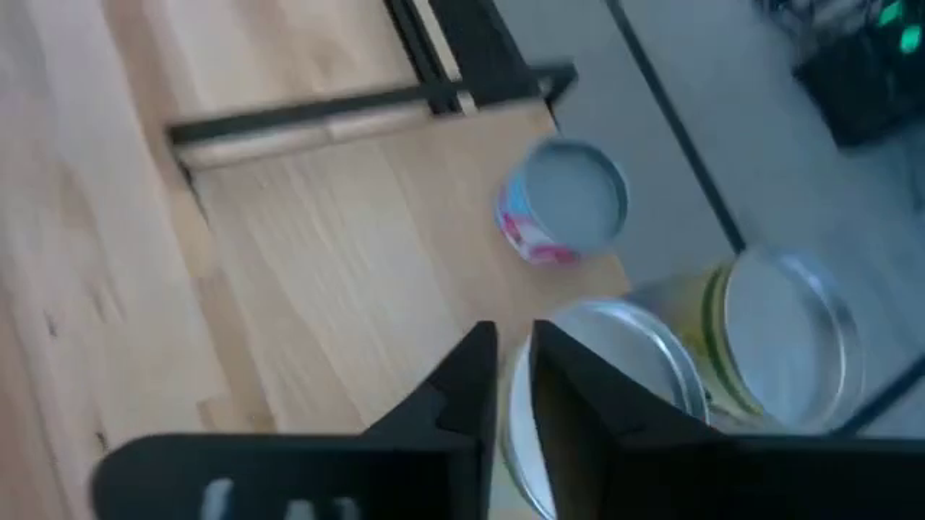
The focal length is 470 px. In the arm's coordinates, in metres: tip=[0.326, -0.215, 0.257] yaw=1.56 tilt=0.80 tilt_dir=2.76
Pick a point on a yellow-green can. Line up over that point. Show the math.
Yellow-green can: pixel (782, 335)
Spot straight below the gripper: (359, 414)
Offset right in the picture ~ 0.116 m
Offset up in the picture ~ 0.014 m
Picture right, in the arm's axes = (cos(yaw), sin(yaw)) = (cos(1.56), sin(1.56)) = (0.011, 1.000)
Picture up, in the arm's axes = (-sin(yaw), cos(yaw)) = (-1.000, 0.011)
Move = offset right * picture right + offset up * picture up = 0.116 * (0.011, 1.000) + 0.014 * (-1.000, 0.011) = (-0.013, 0.116) m
New position = tip + move = (0.326, -0.215) + (-0.013, 0.116) = (0.313, -0.099) m
Length of the move = sqrt((-0.013)**2 + 0.116**2) = 0.117 m
Lined up already (within 0.02 m)? 0.117 >= 0.02, so no
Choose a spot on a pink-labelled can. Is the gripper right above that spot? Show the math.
Pink-labelled can: pixel (562, 205)
Spot straight below the gripper: (359, 414)
Offset right in the picture ~ 0.064 m
Offset up in the picture ~ 0.085 m
Picture right, in the arm's axes = (cos(yaw), sin(yaw)) = (cos(1.56), sin(1.56)) = (0.011, 1.000)
Picture up, in the arm's axes = (-sin(yaw), cos(yaw)) = (-1.000, 0.011)
Move = offset right * picture right + offset up * picture up = 0.064 * (0.011, 1.000) + 0.085 * (-1.000, 0.011) = (-0.084, 0.065) m
New position = tip + move = (0.326, -0.215) + (-0.084, 0.065) = (0.242, -0.150) m
Length of the move = sqrt((-0.084)**2 + 0.065**2) = 0.106 m
Lined up (within 0.02 m)? 0.106 >= 0.02, so no
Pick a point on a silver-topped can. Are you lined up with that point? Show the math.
Silver-topped can: pixel (630, 347)
Spot straight below the gripper: (359, 414)
Offset right in the picture ~ 0.041 m
Offset up in the picture ~ 0.003 m
Picture right, in the arm's axes = (cos(yaw), sin(yaw)) = (cos(1.56), sin(1.56)) = (0.011, 1.000)
Picture up, in the arm's axes = (-sin(yaw), cos(yaw)) = (-1.000, 0.011)
Move = offset right * picture right + offset up * picture up = 0.041 * (0.011, 1.000) + 0.003 * (-1.000, 0.011) = (-0.003, 0.041) m
New position = tip + move = (0.326, -0.215) + (-0.003, 0.041) = (0.323, -0.174) m
Length of the move = sqrt((-0.003)**2 + 0.041**2) = 0.041 m
Lined up (within 0.02 m)? 0.041 >= 0.02, so no
